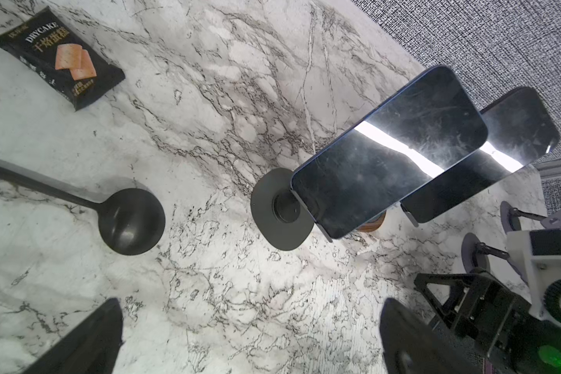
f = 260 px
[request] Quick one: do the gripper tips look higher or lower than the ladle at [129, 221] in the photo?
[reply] lower
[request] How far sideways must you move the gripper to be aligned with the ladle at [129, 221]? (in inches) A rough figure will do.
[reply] left by 3 in
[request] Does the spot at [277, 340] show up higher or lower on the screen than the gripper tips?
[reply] lower
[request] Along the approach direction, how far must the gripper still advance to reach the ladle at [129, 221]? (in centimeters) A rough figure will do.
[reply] 10 cm
